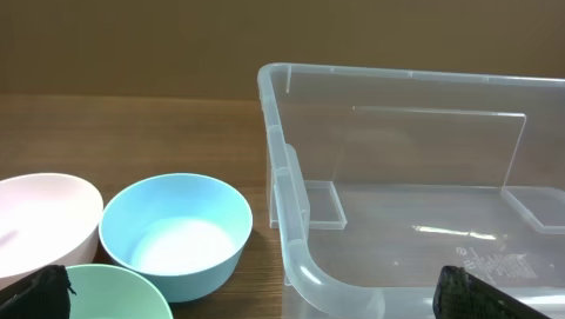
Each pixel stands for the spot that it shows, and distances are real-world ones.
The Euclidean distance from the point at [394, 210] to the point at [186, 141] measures 26.6 cm.
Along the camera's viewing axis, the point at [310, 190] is 42.3 cm out.
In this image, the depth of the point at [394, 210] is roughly 41.1 cm.
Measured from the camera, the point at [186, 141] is 49.1 cm away.
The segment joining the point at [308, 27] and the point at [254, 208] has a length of 31.0 cm.
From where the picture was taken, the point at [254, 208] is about 39.0 cm away.
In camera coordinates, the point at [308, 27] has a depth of 56.7 cm.
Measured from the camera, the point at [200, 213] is 35.8 cm away.
